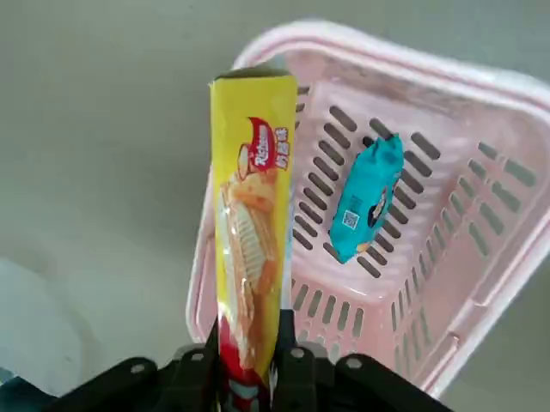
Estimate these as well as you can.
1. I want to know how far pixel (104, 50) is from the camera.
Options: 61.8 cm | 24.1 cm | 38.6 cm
38.6 cm
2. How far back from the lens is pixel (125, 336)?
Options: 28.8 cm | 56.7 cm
56.7 cm
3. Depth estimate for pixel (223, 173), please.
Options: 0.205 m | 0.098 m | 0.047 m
0.098 m
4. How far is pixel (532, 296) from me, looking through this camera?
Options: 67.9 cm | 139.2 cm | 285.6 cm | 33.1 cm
33.1 cm
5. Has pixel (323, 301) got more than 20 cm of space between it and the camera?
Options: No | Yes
Yes
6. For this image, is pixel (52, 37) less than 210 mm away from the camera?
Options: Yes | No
No
